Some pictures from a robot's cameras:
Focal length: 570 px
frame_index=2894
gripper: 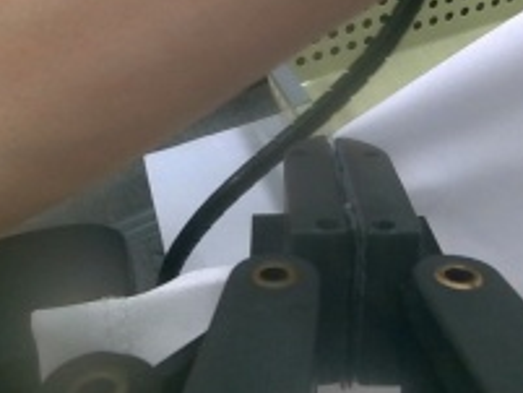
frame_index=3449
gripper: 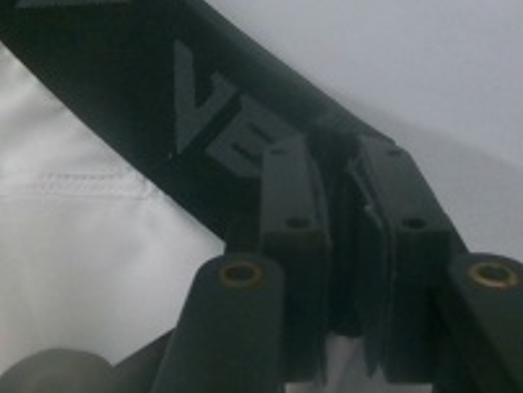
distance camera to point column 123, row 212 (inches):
4.9
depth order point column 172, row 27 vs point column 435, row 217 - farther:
point column 172, row 27
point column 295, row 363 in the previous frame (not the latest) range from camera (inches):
2.3
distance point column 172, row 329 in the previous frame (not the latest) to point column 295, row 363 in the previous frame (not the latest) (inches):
3.3
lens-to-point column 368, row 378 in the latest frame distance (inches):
3.6
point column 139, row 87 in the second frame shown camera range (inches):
4.6
